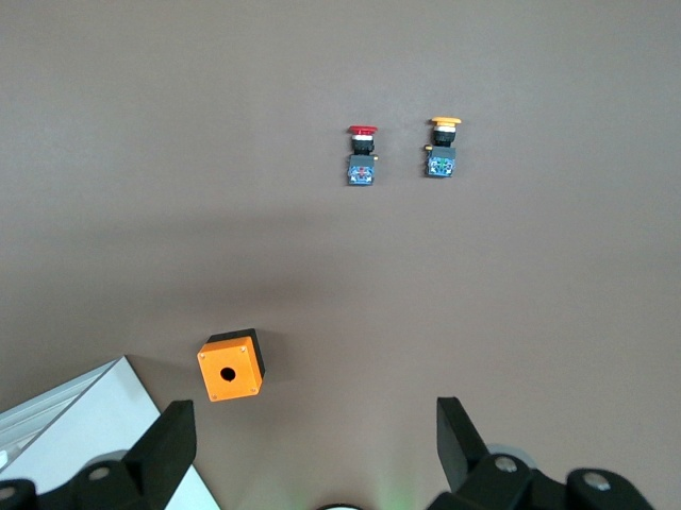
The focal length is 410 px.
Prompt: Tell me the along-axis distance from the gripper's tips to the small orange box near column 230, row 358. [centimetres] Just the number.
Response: 39.8

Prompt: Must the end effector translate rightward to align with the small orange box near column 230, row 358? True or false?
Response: False

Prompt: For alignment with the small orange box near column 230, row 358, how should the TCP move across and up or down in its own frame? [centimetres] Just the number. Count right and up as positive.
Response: [-14.2, -12.9]

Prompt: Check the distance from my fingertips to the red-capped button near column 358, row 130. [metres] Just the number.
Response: 0.442

